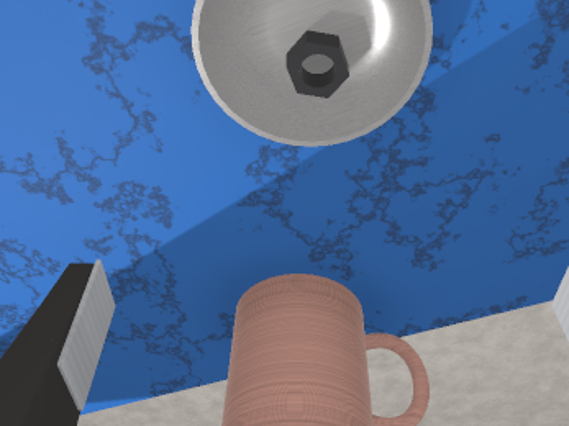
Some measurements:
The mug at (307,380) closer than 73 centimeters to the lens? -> Yes.
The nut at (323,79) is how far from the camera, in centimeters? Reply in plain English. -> Measured from the camera, the nut at (323,79) is 26.3 centimeters away.
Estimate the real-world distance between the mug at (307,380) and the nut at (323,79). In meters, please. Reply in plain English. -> A string stretched from the mug at (307,380) to the nut at (323,79) would measure 0.162 meters.
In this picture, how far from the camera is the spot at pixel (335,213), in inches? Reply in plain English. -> In this image, the depth of the spot at pixel (335,213) is roughly 13.1 inches.
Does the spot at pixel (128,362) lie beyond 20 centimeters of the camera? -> Yes.
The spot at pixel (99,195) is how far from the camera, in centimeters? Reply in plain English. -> The depth of the spot at pixel (99,195) is 33.0 centimeters.
